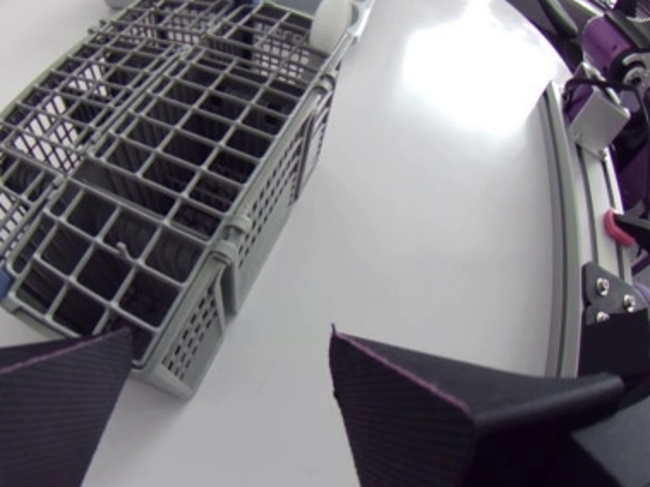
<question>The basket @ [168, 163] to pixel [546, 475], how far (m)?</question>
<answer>0.158</answer>
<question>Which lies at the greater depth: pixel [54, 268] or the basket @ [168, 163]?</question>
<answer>basket @ [168, 163]</answer>
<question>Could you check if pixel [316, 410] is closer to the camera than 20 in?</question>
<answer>Yes</answer>
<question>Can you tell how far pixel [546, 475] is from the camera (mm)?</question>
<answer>42</answer>
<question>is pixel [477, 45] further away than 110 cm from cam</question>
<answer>No</answer>
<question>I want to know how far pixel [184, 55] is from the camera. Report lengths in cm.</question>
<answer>17.5</answer>
